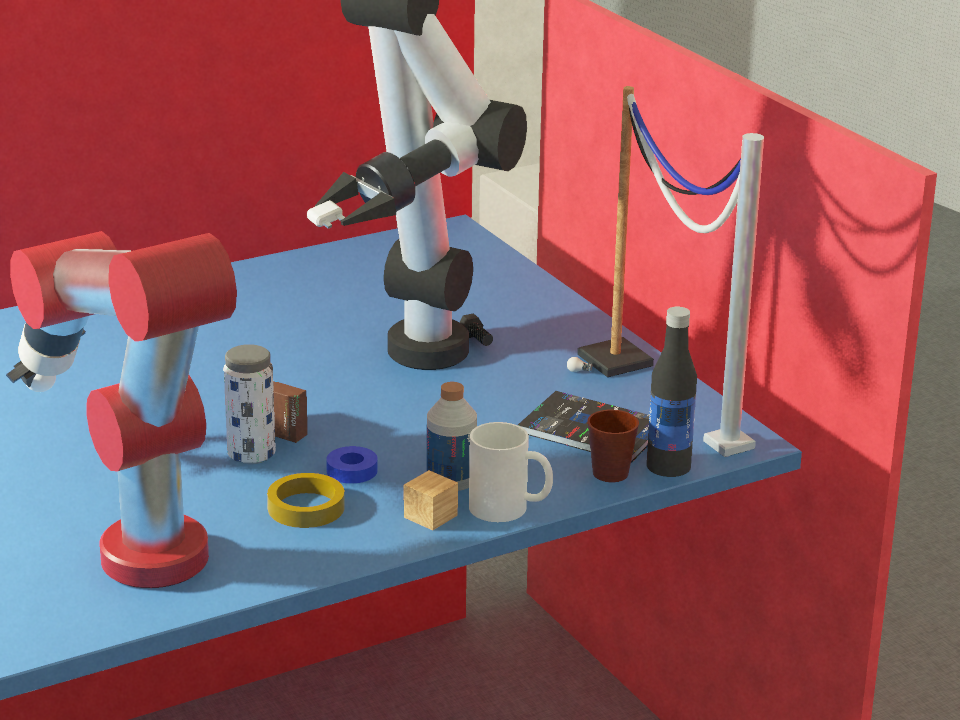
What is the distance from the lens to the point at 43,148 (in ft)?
10.413

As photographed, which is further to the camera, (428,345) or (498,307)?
(498,307)

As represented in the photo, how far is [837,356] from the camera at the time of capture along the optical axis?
302.9 cm

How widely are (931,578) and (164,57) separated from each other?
1882 millimetres

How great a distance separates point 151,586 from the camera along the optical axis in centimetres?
254.5

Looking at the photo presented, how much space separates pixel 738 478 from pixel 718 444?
0.186 feet

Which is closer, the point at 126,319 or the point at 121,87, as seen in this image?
the point at 126,319

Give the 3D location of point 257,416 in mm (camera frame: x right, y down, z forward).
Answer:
(-295, 75, 2789)

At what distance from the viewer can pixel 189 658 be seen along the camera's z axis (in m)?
3.702

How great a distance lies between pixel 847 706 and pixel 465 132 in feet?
3.523

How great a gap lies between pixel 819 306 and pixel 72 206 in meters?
1.147

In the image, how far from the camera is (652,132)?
3.334 meters

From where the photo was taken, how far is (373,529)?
8.794ft

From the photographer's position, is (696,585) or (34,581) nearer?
(34,581)

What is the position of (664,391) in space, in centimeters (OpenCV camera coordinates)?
(24.2, 4.1, 275.9)

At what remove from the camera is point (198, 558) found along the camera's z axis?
2.568m

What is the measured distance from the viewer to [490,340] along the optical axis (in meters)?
3.143
